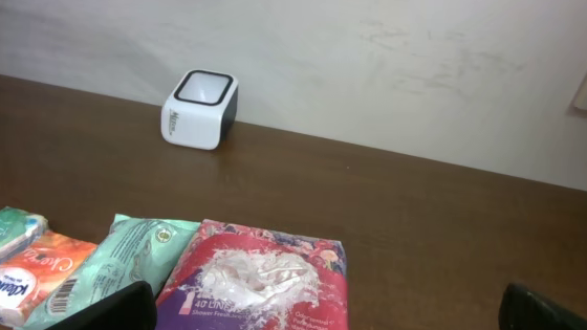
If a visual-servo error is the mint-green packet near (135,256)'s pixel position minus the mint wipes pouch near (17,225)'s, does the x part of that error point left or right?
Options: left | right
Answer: right
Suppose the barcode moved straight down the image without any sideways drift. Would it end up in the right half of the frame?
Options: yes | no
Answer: no
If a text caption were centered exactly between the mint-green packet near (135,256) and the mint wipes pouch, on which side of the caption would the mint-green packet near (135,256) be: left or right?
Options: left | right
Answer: right
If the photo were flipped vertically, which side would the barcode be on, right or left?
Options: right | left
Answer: left
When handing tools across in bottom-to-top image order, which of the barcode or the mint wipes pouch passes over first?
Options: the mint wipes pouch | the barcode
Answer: the barcode
